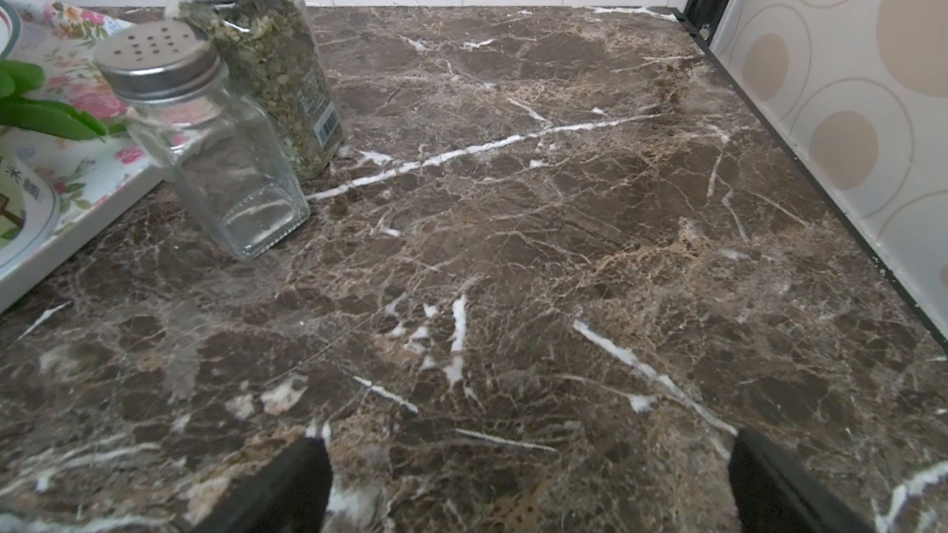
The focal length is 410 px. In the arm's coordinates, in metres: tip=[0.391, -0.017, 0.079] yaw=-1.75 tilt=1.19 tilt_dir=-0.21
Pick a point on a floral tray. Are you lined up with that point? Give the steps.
Floral tray: pixel (100, 175)
Spot straight below the gripper: (509, 511)
Offset right in the picture ≈ -0.218 m
Offset up in the picture ≈ 0.136 m
Picture right, in the arm's axes = (cos(yaw), sin(yaw)) = (cos(-1.75), sin(-1.75)) = (-0.178, -0.984)
Picture up, in the arm's axes = (-sin(yaw), cos(yaw)) = (0.984, -0.178)
Move = offset right · picture right + offset up · picture up = -0.218 · (-0.178, -0.984) + 0.136 · (0.984, -0.178) = (0.173, 0.190) m
Target = tip + move = (0.391, -0.017) + (0.173, 0.190) = (0.564, 0.173) m
Distance to move = √(0.173² + 0.190²) = 0.257 m
Lined up (within 0.02 m)? 0.257 ≥ 0.02, so no
